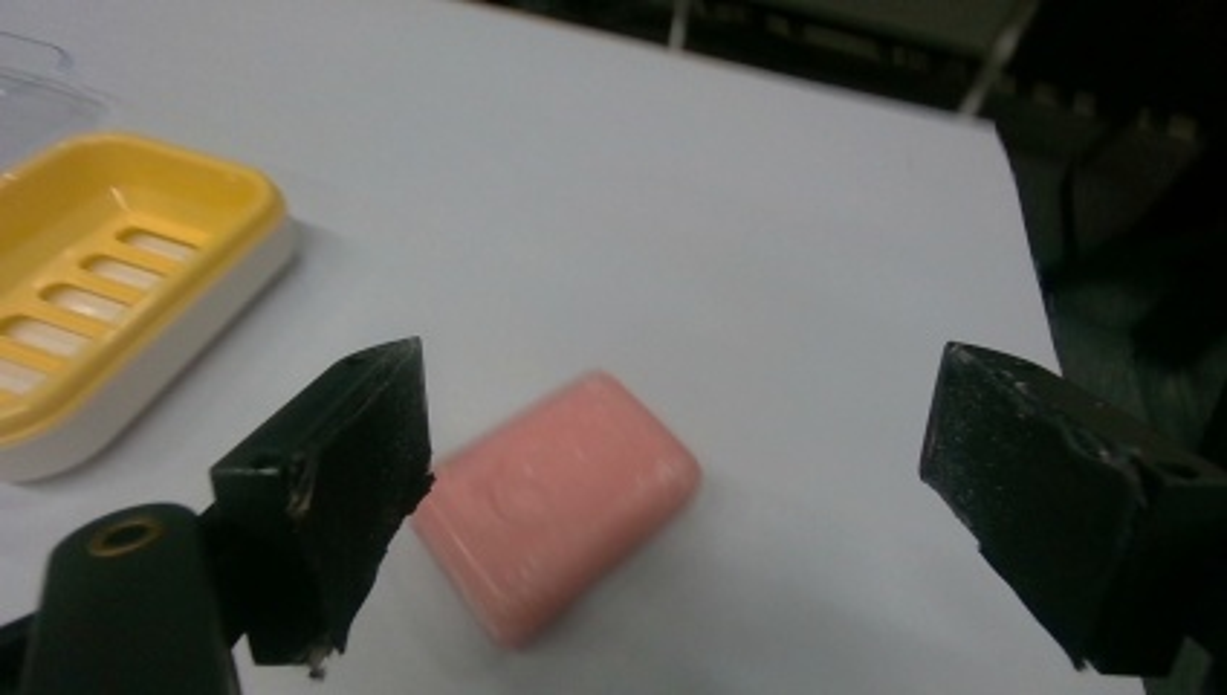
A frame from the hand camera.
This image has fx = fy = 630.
Operator: I'd like the real length of the pink soap bar located at (557, 493), please. Measure in cm. Round it.
Robot: I'd put the pink soap bar located at (557, 493) at 7cm.
Operator: What's the 3D distance the yellow soap dish located at (146, 230) to the pink soap bar located at (557, 493), in cm? Round it.
Robot: About 21cm apart.
Operator: I'd like to know the width of the pink soap bar located at (557, 493). Measure in cm. Round it.
Robot: Around 5cm across.
Operator: From where this photo was taken, how far away is the pink soap bar located at (557, 493), in cm? Round it.
Robot: Estimated at 18cm.
